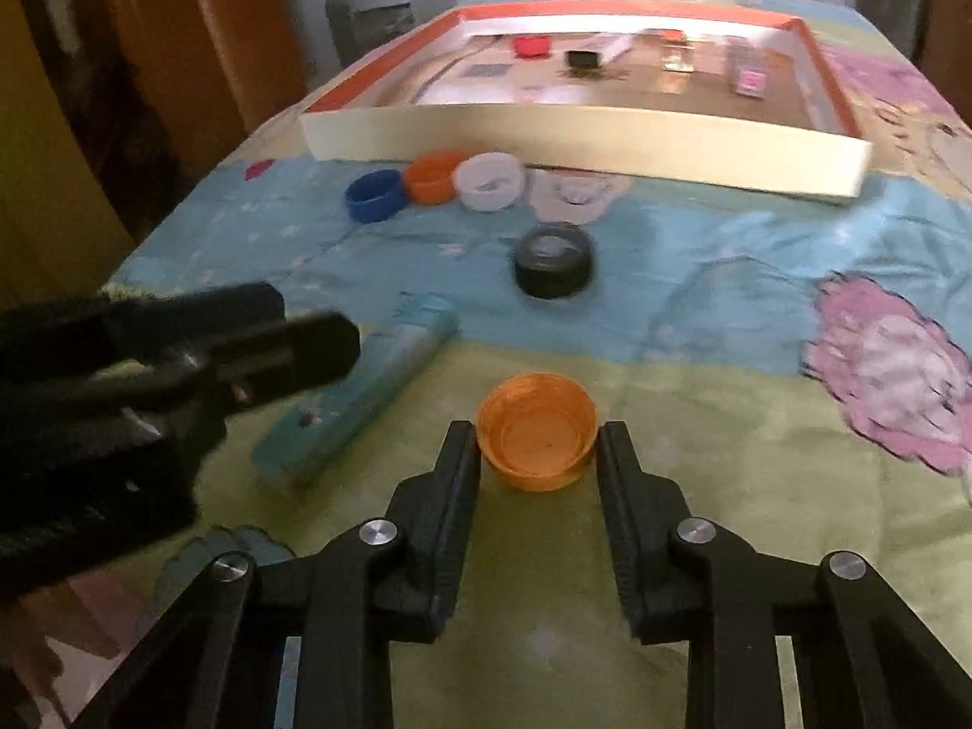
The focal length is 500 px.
(1) Is the white cap at pixel (x=490, y=181) more than 0.06 m in width? Reply YES or NO.
Solution: NO
(2) The orange cap at pixel (x=539, y=419) doesn't move. Which way, right or left, does the blue cap at pixel (x=372, y=196) need to travel in the image to reach it?
Solution: right
(3) To put the orange cap at pixel (x=539, y=419) at the white cap at pixel (x=490, y=181), which way in the frame must it move? Answer with up or down.
Solution: up
(4) Going by the picture alone, is the orange cap at pixel (x=539, y=419) up or down from the blue cap at pixel (x=372, y=196)? One word.
Solution: down
(5) If the robot picked up the blue cap at pixel (x=372, y=196) and set it down at the orange cap at pixel (x=539, y=419), would the object move farther from the camera or closer to the camera?
Solution: closer
(6) From the camera's viewpoint, does the white cap at pixel (x=490, y=181) sit closer or farther than the orange cap at pixel (x=539, y=419)?
Solution: farther
